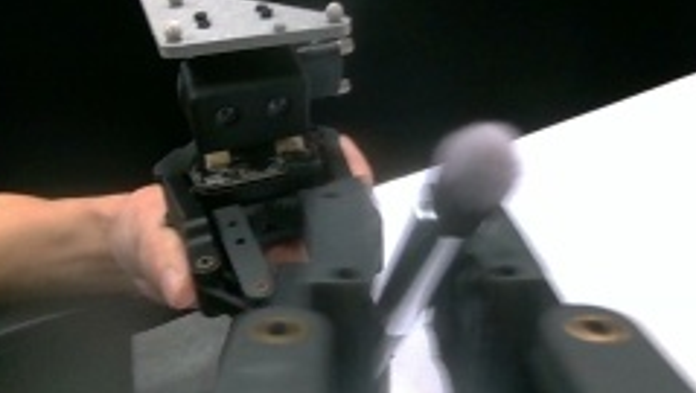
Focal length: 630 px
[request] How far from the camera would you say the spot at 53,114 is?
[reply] It's 42.4 inches away.
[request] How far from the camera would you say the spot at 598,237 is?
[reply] It's 14.7 inches away.
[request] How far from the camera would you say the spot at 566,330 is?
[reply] It's 2.7 inches away.
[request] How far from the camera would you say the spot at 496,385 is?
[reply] It's 3.1 inches away.
